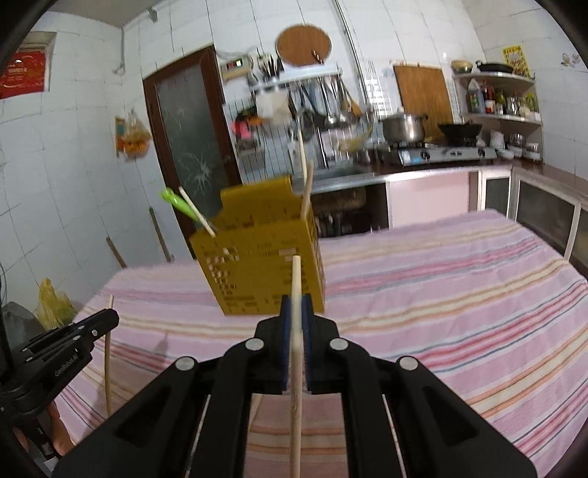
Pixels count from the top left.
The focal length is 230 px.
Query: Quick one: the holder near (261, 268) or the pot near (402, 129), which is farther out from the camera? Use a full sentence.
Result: Checking the pot near (402, 129) against the holder near (261, 268), the farther from the camera turns out to be the pot.
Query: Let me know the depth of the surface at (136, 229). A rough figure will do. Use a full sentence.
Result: The camera is separated from the surface at (136, 229) by 56 inches.
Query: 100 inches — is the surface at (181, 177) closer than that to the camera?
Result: yes
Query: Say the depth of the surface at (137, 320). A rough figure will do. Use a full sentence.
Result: The range from the camera to the surface at (137, 320) is 13 inches.
